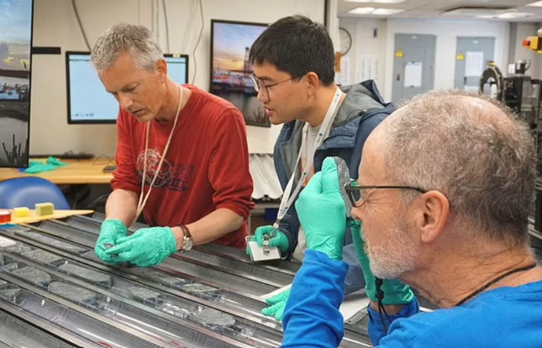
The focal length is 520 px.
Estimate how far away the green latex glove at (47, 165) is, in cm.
331.6
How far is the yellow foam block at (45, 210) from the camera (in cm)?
201.4
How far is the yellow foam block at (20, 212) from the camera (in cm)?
200.8
